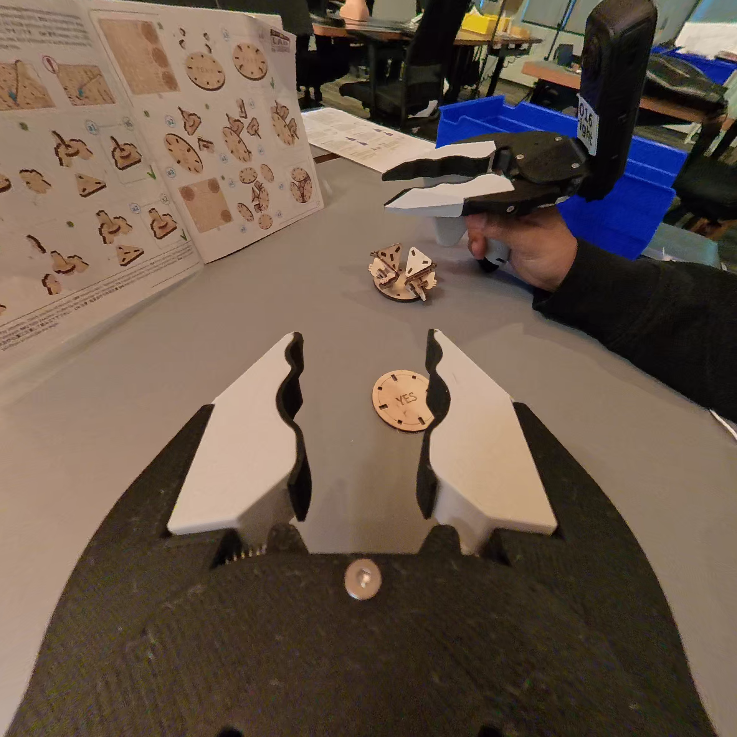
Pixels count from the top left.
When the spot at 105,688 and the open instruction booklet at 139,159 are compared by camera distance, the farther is the open instruction booklet at 139,159.
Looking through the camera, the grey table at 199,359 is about 23 cm away.
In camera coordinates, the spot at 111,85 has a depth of 21 cm.
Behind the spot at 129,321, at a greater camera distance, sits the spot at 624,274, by 4 cm.
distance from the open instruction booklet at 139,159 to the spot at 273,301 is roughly 14 cm
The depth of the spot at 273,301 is 28 cm.
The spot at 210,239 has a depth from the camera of 29 cm.
